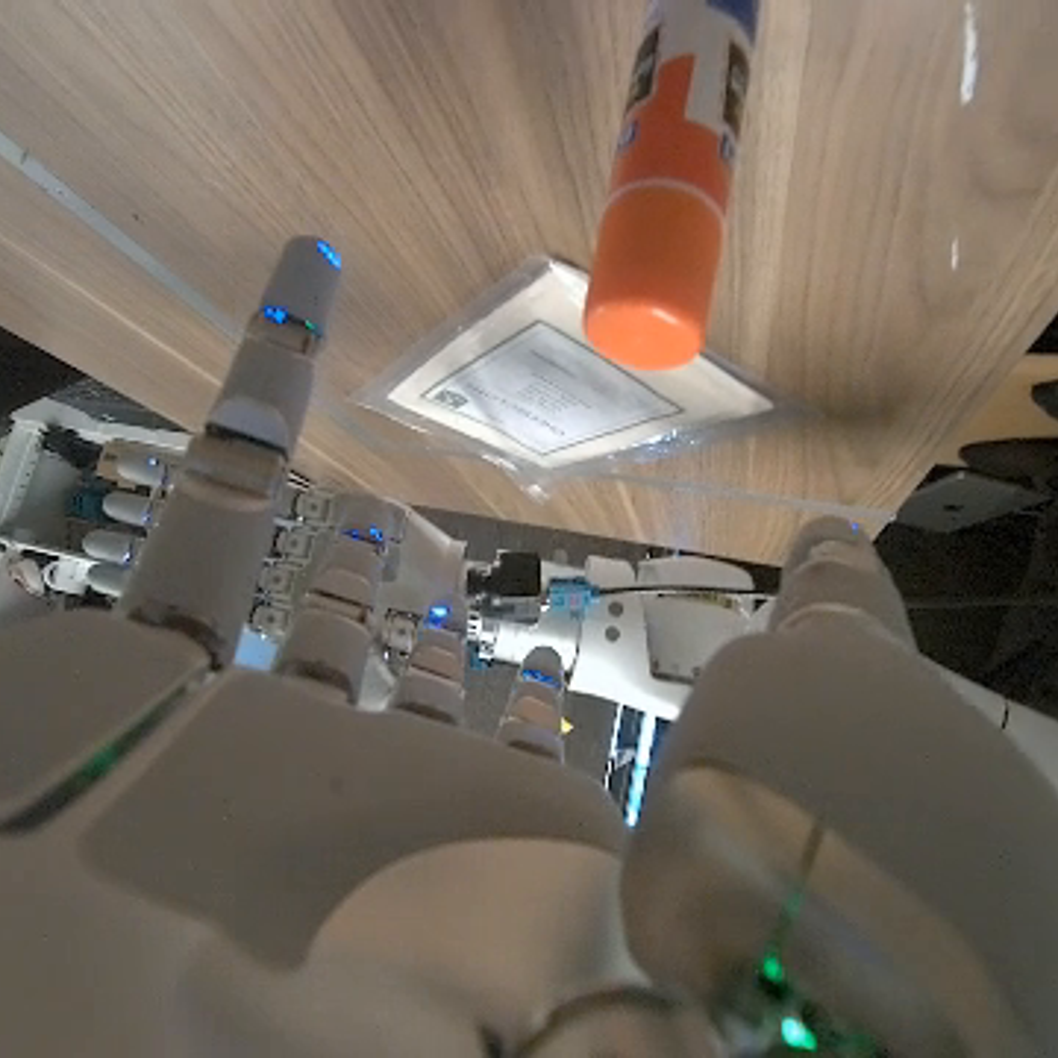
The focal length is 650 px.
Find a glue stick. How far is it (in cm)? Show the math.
Pixel: (671, 174)
Opposite edges: (612, 169), (731, 190)
Apparent span = √((731 - 612)² + (190 - 169)²) = 121 px
Physical span ≈ 2.5 cm
Distance = focal length · physical span / apparent span = 650 · 2.5 / 121 = 13.4 cm
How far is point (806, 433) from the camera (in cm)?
39.7
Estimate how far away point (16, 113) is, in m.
0.28
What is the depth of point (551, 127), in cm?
22.6
